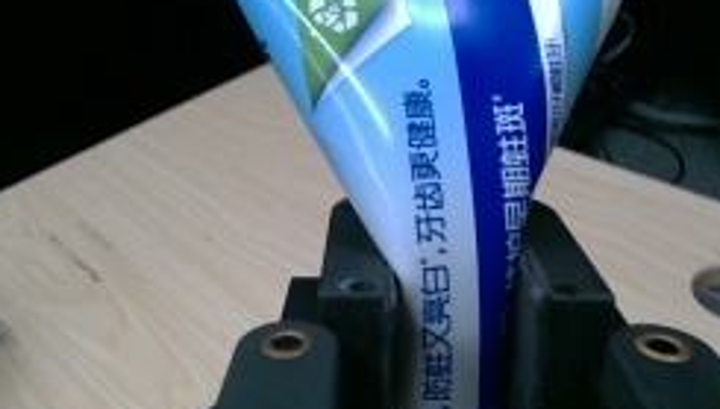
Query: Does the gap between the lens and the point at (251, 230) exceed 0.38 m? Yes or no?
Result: yes
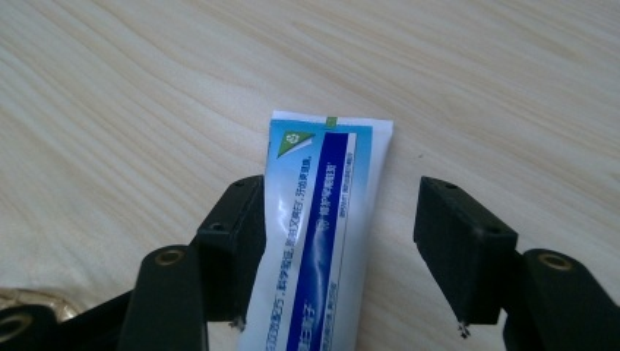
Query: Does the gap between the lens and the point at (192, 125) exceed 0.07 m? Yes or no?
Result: yes
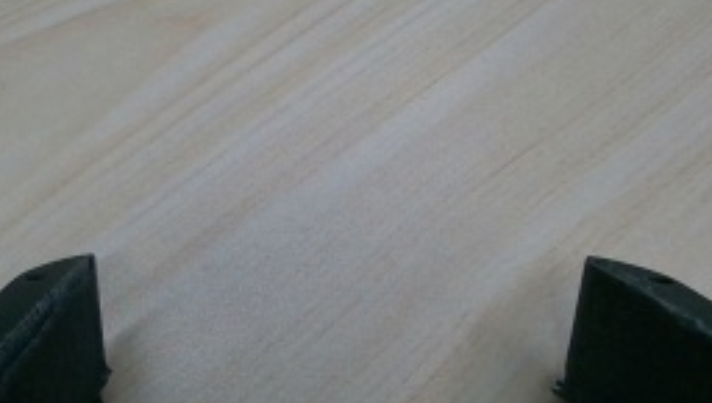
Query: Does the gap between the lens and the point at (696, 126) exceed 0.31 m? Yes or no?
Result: no
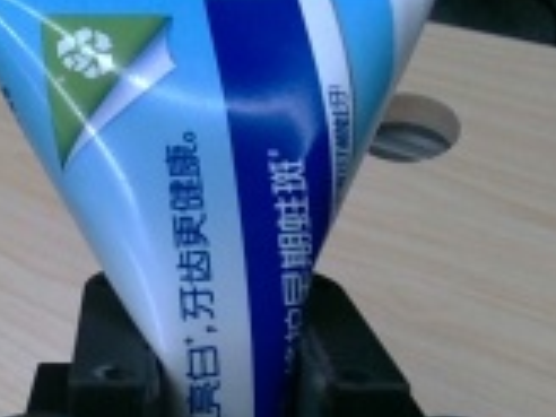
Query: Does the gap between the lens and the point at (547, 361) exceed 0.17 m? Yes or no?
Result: yes
